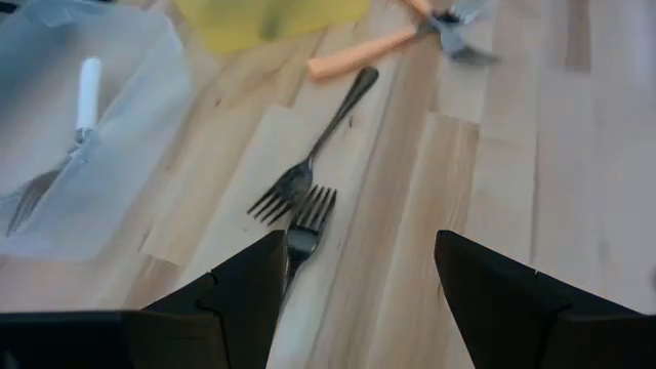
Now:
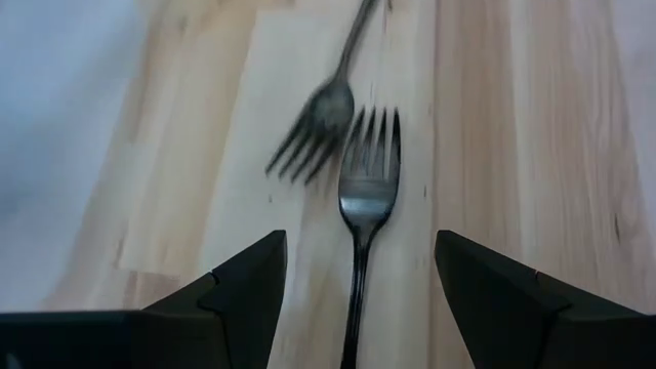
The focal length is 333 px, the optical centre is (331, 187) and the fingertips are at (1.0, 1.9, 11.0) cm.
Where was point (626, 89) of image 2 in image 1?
[469, 207]
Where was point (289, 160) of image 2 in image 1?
[263, 208]
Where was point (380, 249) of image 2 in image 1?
[302, 274]
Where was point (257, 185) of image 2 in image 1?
[239, 219]
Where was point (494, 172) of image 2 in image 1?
[381, 241]
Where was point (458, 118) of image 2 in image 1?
[370, 204]
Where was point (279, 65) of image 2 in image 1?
[273, 144]
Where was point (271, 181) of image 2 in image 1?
[248, 219]
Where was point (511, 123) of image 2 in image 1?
[400, 214]
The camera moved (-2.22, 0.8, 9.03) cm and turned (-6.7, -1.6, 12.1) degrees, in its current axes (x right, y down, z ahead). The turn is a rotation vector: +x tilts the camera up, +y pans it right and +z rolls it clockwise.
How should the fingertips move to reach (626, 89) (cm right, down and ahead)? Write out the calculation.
In image 1: (469, 207)
Lens distortion: small
Without the rotation = (469, 207) rotated by (6.7, 1.6, -12.1) degrees = (478, 137)
Disparity in x = 478 − 626 = -148 px
Pixels from centre = 478 − 331 = 147 px
Depth = (focal length × move right − pixels from centre × move ahead) / disparity = (333 × (-2.22) − 147 × 9.03) / (-148) = (-739.26 − 1327.41) / (-148) = -2066.67 / (-148) = 14.0 cm
Right of the camera ≈ 12.6 cm
Down from the camera ≈ -4.2 cm
Offset = (right, down, depth) − fingertips = (12.6, -4.2, 14.0) − (1.0, 1.9, 11.0) = (11.6, -6.1, 3.0) cm
Between the fingers? no
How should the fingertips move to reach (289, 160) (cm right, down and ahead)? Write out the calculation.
In image 1: (263, 208)
Lens distortion: small
Without the rotation = (263, 208) rotated by (6.7, 1.6, -12.1) degrees = (275, 182)
Disparity in y = 182 − 160 = 22 px
Pixels from centre = 182 − 187 = -5 px
Depth = (focal length × move down − pixels from centre × move ahead) / disparity = (333 × 0.8 − (-5) × 9.03) / 22 = (266.4 − (-45.15)) / 22 = 311.55 / 22 = 14.2 cm
Right of the camera = (x − centre x) × depth / focal length = (289 − 331) × 14.2 / 333 = -1.8 cm
Down from the camera = (y − centre y) × depth / focal length = (160 − 187) × 14.2 / 333 = -1.2 cm
Offset = (right, down, depth) − fingertips = (-1.8, -1.2, 14.2) − (1.0, 1.9, 11.0) = (-2.8, -3.1, 3.2) cm
Between the fingers? no
